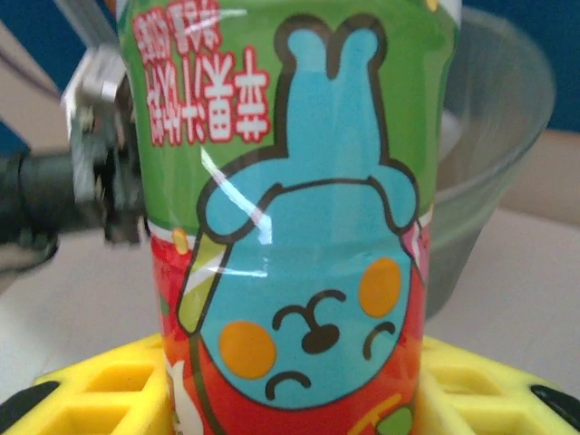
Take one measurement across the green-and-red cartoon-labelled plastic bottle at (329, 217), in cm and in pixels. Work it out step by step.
Actual size ~ 4.8 cm
Edges: (149, 217), (430, 217)
Size in pixels = 430 - 149 = 281 px
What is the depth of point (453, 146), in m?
0.35
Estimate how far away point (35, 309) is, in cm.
58.3
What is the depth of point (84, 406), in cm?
5.9
